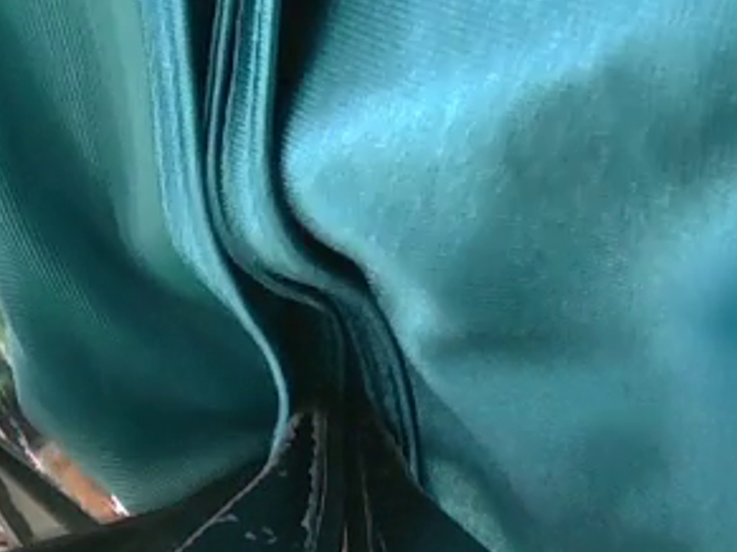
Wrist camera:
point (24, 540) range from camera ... 49.7 centimetres
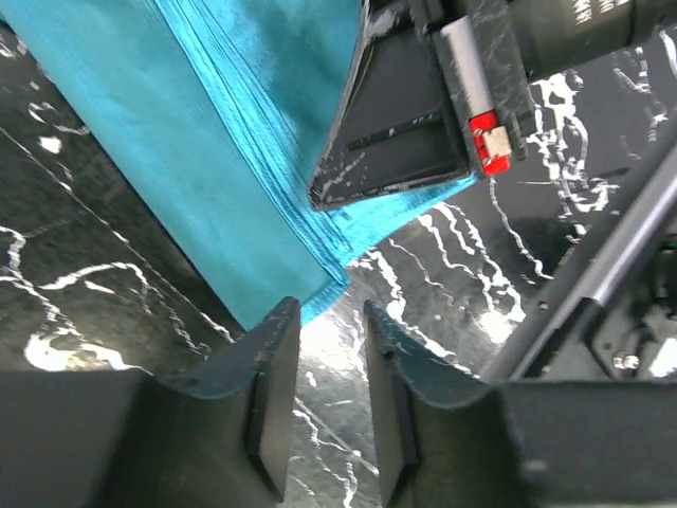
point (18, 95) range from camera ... 17.1 centimetres
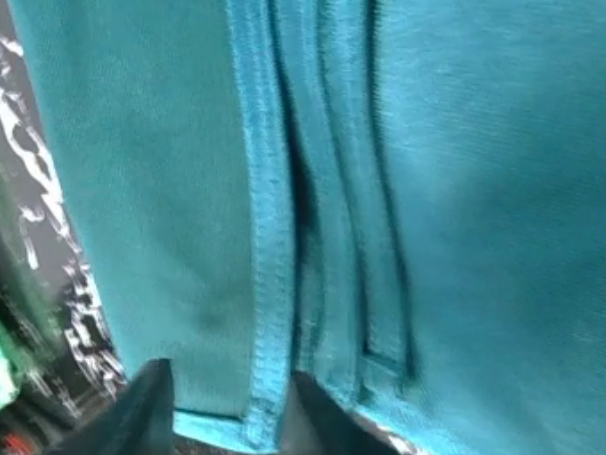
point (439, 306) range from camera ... 12.7 centimetres
